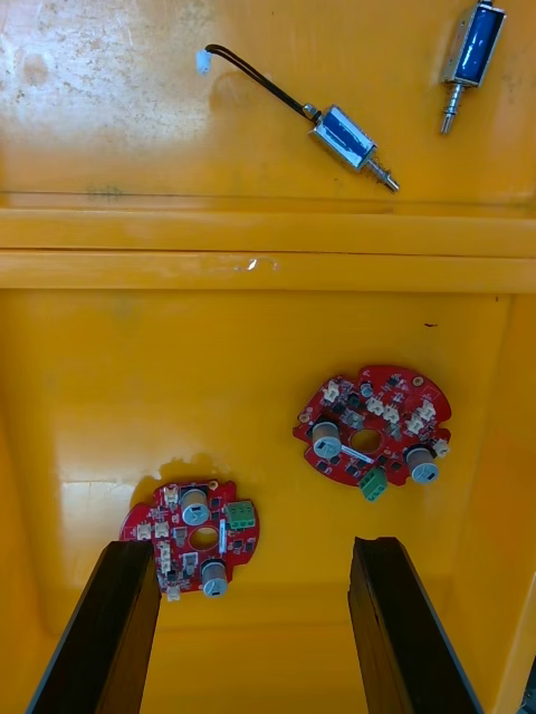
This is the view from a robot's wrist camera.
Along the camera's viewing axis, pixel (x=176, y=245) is 171 millimeters out.
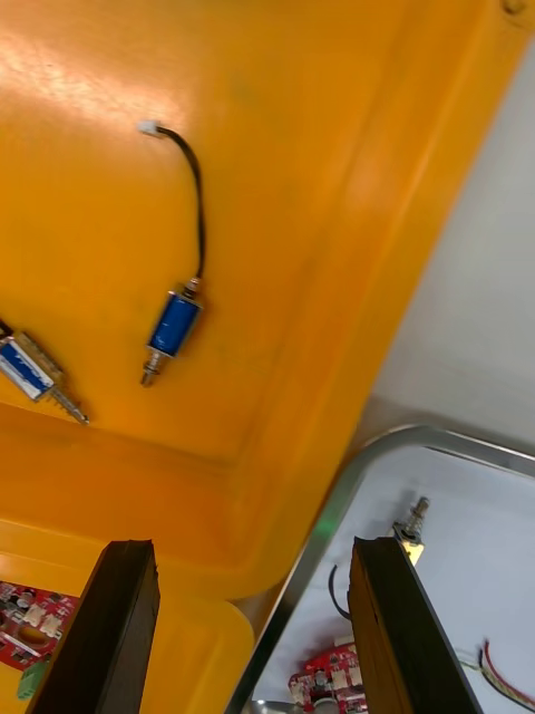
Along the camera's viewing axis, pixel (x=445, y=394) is 225 millimeters out.
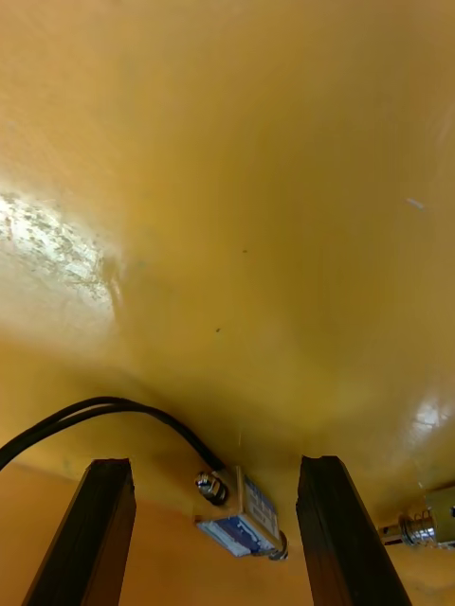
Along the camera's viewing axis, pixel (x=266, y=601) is 126 millimeters out.
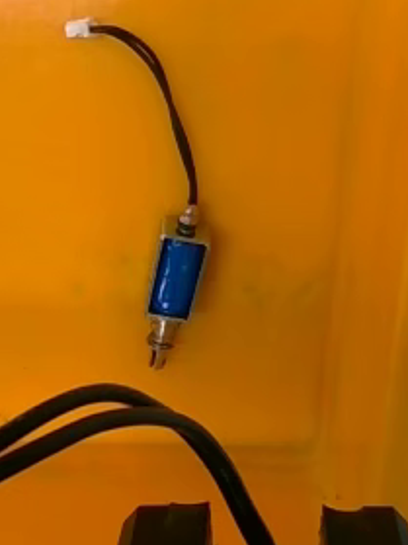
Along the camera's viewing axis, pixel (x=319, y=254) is 253 millimeters out.
